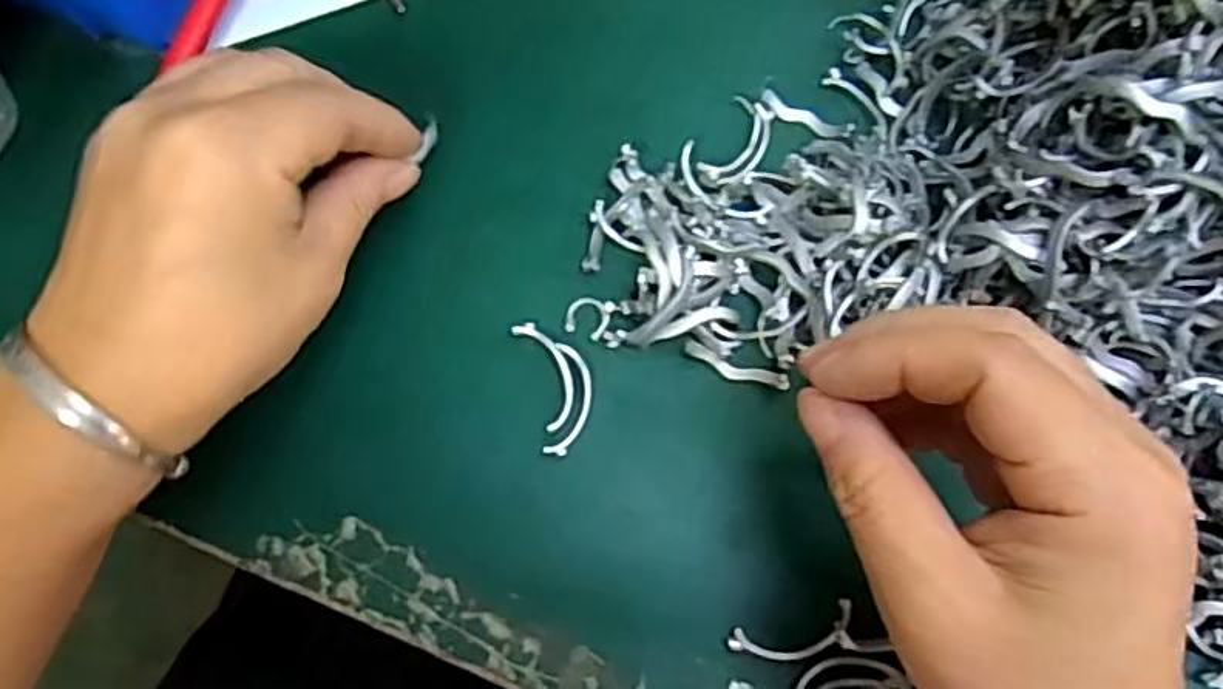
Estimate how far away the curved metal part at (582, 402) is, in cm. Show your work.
Endpoints: (571, 345), (557, 457)
Physical span ≈ 3.5 cm
Span in the image = sqrt((571 - 557)^2 + (457 - 345)^2) = 113 px
Focal length ≈ 890 px
Distance = focal length * physical span / span in the image = 890 * 3.5 / 113 = 27.6 cm
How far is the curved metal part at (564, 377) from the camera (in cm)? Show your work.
Endpoints: (523, 323), (561, 427)
Physical span ≈ 3.4 cm
Span in the image = sqrt((561 - 523)^2 + (427 - 323)^2) = 111 px
Distance = focal length * physical span / span in the image = 890 * 3.4 / 111 = 27.3 cm
